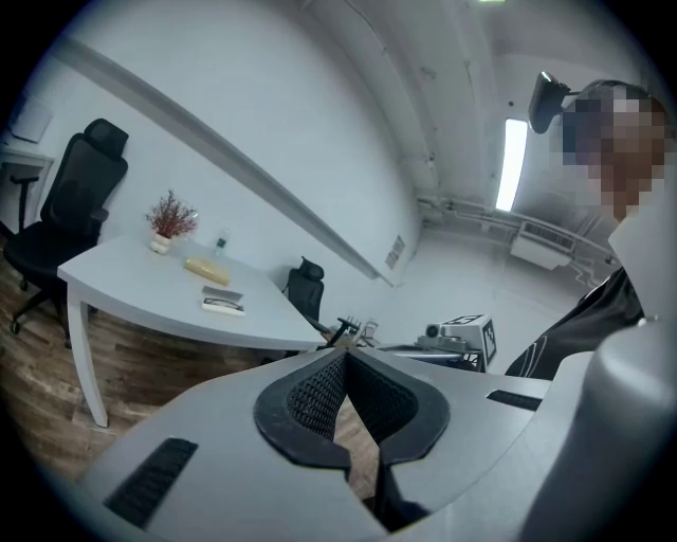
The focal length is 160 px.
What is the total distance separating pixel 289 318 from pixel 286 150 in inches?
48.57

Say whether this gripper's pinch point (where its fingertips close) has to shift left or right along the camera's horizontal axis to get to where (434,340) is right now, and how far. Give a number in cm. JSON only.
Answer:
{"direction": "right", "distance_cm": 12.3}

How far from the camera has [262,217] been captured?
126.4cm

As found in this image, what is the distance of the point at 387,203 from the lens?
6.995 ft

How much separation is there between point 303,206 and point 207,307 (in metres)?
1.171

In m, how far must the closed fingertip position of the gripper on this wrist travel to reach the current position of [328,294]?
2.061

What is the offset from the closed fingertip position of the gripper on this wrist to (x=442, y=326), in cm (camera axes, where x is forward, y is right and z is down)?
(9.5, 14.0, 2.9)

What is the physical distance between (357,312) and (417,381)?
111.78 inches

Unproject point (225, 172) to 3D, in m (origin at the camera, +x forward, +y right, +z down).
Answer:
(0.932, -0.872, -0.738)

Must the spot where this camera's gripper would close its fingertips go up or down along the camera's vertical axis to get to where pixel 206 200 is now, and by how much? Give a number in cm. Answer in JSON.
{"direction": "up", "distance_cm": 56.8}

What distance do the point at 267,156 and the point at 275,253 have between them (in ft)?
2.772

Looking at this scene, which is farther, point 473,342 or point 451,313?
point 451,313

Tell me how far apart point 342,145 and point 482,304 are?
3.073 meters

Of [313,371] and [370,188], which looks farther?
[370,188]

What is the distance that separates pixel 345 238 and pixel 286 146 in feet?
3.604

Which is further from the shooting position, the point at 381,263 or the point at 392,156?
the point at 381,263

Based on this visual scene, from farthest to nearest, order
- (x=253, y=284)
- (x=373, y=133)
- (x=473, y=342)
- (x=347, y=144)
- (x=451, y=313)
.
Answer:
(x=451, y=313)
(x=373, y=133)
(x=347, y=144)
(x=253, y=284)
(x=473, y=342)

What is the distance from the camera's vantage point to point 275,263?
4.878 ft

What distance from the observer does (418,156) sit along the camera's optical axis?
1833 mm

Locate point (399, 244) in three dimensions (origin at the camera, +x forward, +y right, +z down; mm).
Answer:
(2725, 1018, -465)

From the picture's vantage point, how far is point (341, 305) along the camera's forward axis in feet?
7.906

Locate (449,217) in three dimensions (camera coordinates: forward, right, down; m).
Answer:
(2.759, 2.134, -1.051)

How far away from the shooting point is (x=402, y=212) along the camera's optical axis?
247.8 cm

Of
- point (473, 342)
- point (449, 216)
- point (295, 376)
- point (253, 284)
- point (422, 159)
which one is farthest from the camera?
point (449, 216)

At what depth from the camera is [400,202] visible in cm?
234.3

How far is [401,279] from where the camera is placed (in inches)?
125.22

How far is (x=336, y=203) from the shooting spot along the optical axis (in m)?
1.567
